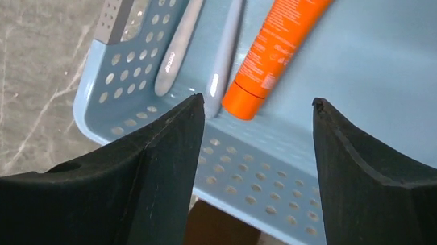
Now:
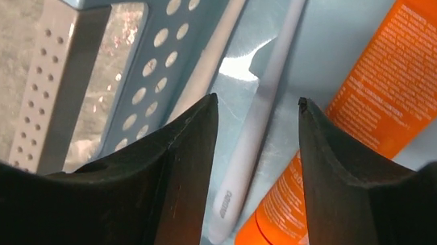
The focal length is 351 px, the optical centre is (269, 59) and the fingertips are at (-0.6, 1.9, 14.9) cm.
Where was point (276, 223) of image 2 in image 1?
[247, 75]
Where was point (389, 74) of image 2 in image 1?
out of view
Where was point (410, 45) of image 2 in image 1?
out of view
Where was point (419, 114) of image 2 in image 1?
out of view
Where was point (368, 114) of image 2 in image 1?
out of view
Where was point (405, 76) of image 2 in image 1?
out of view
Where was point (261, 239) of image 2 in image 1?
[240, 90]
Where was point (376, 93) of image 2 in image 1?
out of view
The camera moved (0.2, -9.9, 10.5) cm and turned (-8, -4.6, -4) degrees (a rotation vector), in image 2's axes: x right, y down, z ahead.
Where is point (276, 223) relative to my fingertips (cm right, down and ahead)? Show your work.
Same point in image 1: (247, 75)
Lens distortion: small
Without the rotation = (247, 75) rotated by (8, 4.6, 4) degrees = (276, 25)
Disparity in y = 25 - 223 = -198 px
Pixels from centre = 25 - 59 = -34 px
Depth = (focal length · move down - pixels from centre · move ahead) / disparity = (351 · (-9.9) - (-34) · 10.5) / (-198) = (-3474.9 - (-357)) / (-198) = -3117.9 / (-198) = 15.7 cm
Right of the camera = (x - centre x) · depth / focal length = (276 - 269) · 15.7 / 351 = 0.3 cm
Down from the camera = (y - centre y) · depth / focal length = (223 - 59) · 15.7 / 351 = 7.3 cm
From the fingertips = (right, down, depth) - fingertips = (0.3, 7.3, 15.7) - (-0.6, 1.9, 14.9) = (0.9, 5.4, 0.8) cm
Would the fingertips close on that exact spot? no
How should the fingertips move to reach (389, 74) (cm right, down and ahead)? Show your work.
Same point in image 1: out of view, so can't triangulate
Estimated depth ≈ 14.1 cm
Right of the camera = (x - centre x) · depth / focal length = (389 - 269) · 14.1 / 351 = 4.8 cm
Down from the camera = (y - centre y) · depth / focal length = (74 - 59) · 14.1 / 351 = 0.6 cm
From the fingertips = (right, down, depth) - fingertips = (4.8, 0.6, 14.1) - (-0.6, 1.9, 14.9) = (5.4, -1.3, -0.8) cm
Would the fingertips close on that exact spot? no
